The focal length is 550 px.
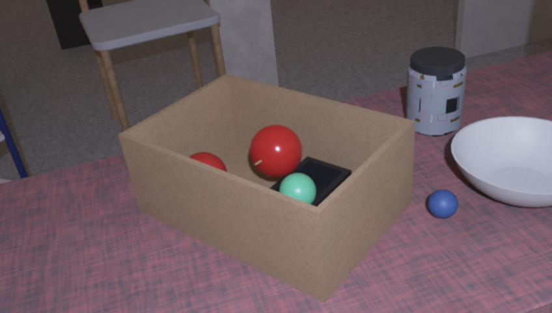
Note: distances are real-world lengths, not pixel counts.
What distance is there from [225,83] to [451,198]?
35.5 centimetres

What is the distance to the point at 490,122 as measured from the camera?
0.758 m

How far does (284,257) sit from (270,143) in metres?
0.148

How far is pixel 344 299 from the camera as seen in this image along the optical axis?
1.903 ft

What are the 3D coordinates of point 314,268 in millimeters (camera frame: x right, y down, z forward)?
(39, 114, 561)

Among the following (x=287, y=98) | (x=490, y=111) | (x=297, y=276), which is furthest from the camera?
(x=490, y=111)

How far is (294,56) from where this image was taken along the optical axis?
106.48 inches

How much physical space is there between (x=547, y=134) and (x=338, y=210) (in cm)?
37.0

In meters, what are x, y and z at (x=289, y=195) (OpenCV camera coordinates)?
(0.016, 0.043, 0.615)

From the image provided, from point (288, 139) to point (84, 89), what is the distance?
2.166 m

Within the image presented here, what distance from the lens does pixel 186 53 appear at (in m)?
2.880

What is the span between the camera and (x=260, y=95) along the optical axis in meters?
0.775

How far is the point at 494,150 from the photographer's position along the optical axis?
757mm

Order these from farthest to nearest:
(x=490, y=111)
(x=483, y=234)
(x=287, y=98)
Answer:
1. (x=490, y=111)
2. (x=287, y=98)
3. (x=483, y=234)

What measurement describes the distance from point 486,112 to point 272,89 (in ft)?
1.198

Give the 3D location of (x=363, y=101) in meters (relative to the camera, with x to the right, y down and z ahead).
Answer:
(0.151, -0.095, 0.951)

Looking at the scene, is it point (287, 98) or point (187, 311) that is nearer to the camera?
point (187, 311)

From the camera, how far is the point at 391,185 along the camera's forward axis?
636 mm

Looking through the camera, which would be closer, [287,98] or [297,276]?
[297,276]

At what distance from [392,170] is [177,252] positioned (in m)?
0.275

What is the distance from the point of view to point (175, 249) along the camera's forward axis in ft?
2.207

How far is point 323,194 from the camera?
2.153ft
